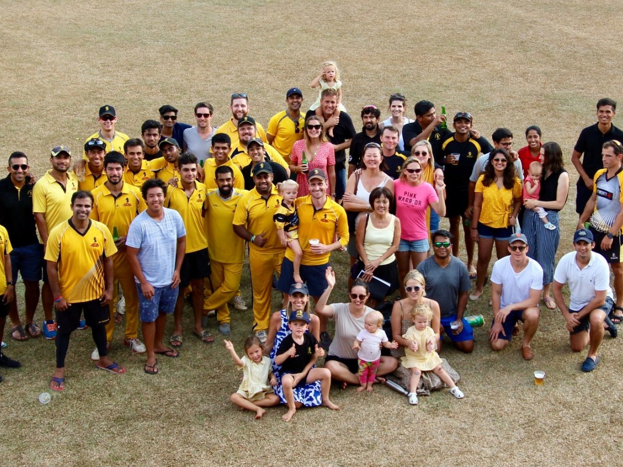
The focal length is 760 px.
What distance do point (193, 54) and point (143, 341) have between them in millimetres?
12212

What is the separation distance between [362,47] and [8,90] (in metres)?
8.86

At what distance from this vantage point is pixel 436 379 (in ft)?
24.5

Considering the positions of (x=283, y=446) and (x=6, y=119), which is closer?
(x=283, y=446)

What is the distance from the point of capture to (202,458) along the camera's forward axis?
6431mm

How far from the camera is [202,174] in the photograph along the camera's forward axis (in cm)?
915

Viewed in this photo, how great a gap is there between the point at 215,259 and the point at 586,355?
166 inches

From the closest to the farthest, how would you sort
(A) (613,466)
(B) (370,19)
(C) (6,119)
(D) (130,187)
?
(A) (613,466)
(D) (130,187)
(C) (6,119)
(B) (370,19)

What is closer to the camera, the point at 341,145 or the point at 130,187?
the point at 130,187

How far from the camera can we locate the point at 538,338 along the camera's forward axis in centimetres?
846

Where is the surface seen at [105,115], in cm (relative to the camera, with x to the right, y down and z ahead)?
(-262, -150, 957)

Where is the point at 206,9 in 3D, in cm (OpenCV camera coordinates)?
(-311, -661, 2225)

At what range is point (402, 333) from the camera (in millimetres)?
7814

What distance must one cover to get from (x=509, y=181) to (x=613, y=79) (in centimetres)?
1079

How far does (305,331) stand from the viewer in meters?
7.26

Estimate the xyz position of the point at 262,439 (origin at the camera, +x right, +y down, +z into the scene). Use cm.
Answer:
(-43, 182, 668)

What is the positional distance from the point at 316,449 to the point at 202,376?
5.79 feet

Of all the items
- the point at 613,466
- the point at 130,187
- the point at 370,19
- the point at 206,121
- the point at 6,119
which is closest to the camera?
the point at 613,466

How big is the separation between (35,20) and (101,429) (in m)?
16.7

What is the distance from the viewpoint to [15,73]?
688 inches

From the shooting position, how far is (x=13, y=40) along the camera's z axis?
1919cm

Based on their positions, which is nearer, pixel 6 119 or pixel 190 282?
pixel 190 282

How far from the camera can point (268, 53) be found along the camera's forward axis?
63.2ft
